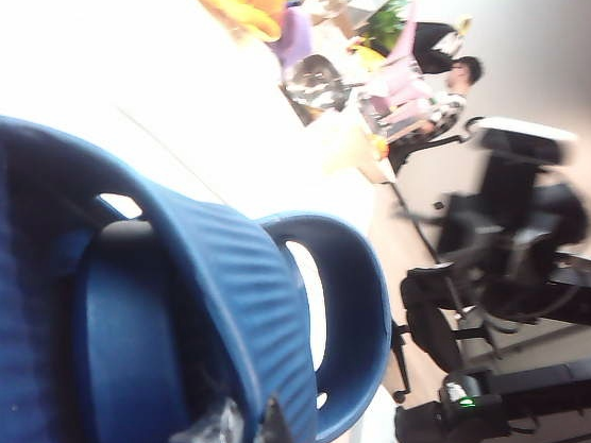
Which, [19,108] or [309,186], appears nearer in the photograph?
[19,108]

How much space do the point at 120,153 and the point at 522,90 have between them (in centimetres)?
402.7

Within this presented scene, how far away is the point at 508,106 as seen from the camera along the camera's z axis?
3.867 meters

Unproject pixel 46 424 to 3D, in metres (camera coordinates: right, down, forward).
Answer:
(-0.060, 0.049, 0.118)

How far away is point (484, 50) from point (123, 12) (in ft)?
12.096

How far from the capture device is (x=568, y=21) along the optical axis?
11.643 ft

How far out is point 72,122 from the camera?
0.385m

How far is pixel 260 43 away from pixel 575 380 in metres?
0.649

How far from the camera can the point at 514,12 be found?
3513 millimetres

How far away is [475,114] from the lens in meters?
3.911

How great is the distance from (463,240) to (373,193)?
31.13 inches

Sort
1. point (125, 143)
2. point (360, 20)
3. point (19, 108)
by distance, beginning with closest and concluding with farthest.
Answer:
1. point (19, 108)
2. point (125, 143)
3. point (360, 20)

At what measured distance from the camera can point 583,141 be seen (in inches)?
156.22

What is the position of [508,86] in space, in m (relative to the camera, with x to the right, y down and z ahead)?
(1.676, -1.062, 3.797)

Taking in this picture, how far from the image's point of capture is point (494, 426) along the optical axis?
1.913 ft

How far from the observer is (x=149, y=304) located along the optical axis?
121 millimetres

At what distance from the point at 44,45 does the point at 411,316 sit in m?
2.644

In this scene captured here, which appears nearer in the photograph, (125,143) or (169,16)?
(125,143)

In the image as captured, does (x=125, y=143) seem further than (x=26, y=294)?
Yes

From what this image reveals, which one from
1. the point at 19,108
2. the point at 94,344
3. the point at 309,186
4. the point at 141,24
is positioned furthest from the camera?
the point at 309,186

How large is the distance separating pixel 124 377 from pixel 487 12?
4010 mm

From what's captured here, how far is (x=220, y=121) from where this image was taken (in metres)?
0.622

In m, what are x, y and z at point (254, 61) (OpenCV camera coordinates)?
(-0.068, -0.266, 0.799)
